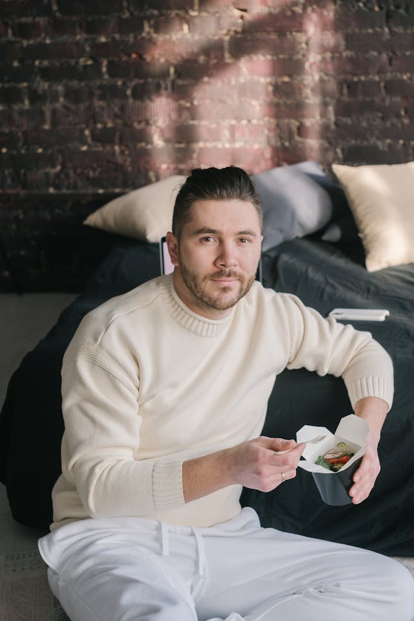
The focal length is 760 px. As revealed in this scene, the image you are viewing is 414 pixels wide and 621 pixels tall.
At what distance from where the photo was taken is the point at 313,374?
6.75 feet

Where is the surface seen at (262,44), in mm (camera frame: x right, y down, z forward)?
(288, -1390, 4016)

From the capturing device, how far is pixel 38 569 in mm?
2068

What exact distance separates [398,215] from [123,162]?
170 cm

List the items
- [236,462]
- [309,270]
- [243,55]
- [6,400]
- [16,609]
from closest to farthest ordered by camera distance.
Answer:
[236,462], [16,609], [6,400], [309,270], [243,55]

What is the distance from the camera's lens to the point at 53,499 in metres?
1.73

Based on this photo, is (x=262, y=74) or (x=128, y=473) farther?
(x=262, y=74)

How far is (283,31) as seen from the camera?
3.99 metres

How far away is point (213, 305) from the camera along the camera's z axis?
161 centimetres

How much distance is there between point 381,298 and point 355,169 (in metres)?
0.97

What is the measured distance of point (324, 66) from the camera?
402 cm

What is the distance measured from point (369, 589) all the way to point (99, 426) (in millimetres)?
686

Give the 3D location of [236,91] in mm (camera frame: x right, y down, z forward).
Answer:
(155, -1165, 4095)

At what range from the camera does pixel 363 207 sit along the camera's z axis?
3.34m

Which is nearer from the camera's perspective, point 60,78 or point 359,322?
point 359,322

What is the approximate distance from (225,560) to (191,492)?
0.27 m

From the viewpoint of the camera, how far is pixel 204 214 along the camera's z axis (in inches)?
63.1

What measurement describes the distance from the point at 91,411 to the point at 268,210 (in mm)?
2191

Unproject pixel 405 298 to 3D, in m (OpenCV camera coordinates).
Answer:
(0.71, -0.04, 2.72)

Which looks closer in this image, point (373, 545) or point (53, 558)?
point (53, 558)

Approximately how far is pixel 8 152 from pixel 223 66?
129cm

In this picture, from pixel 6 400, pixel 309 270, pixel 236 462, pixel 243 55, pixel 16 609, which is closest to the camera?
pixel 236 462

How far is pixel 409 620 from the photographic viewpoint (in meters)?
1.69
